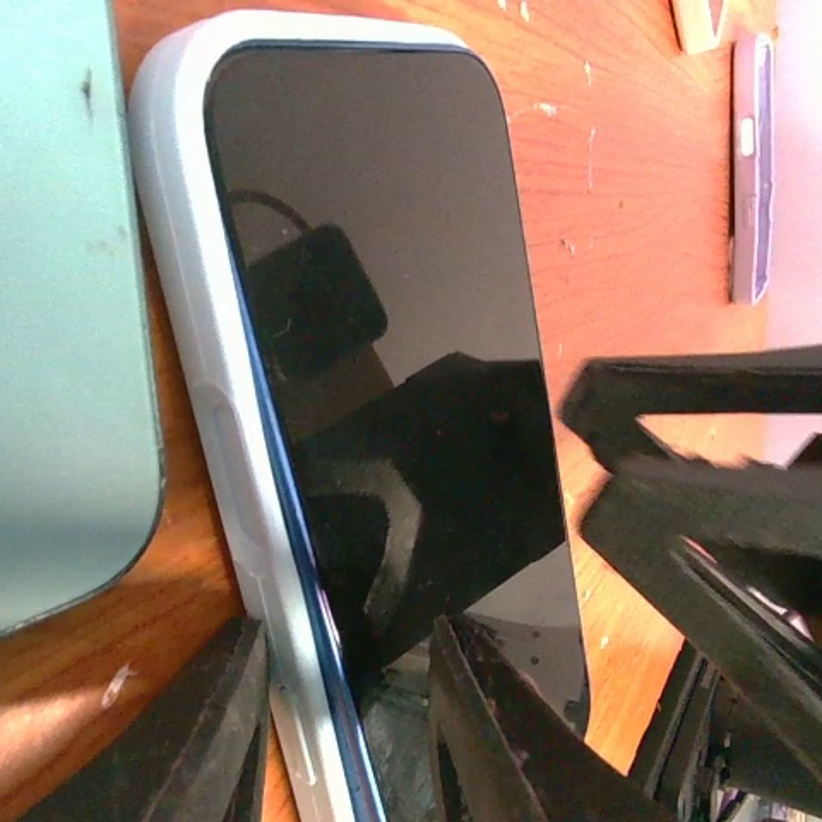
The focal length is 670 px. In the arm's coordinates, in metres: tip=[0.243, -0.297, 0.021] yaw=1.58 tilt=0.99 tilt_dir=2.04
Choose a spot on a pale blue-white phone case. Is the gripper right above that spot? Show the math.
Pale blue-white phone case: at (182, 257)
Where the gripper would land: (348, 658)
Offset right in the image ~ -0.026 m
Offset up in the image ~ 0.053 m
Image right, in the arm's axes = (cos(yaw), sin(yaw)) = (cos(1.58), sin(1.58)) = (-0.009, 1.000)
Image up, in the arm's axes = (-sin(yaw), cos(yaw)) = (-1.000, -0.009)
Move = offset right * image right + offset up * image up = -0.026 * (-0.009, 1.000) + 0.053 * (-1.000, -0.009) = (-0.053, -0.026) m
Target = tip + move = (0.243, -0.297) + (-0.053, -0.026) = (0.190, -0.323) m
Length of the move = sqrt((-0.053)**2 + (-0.026)**2) = 0.059 m
Lined up (within 0.02 m)? 0.059 >= 0.02, so no
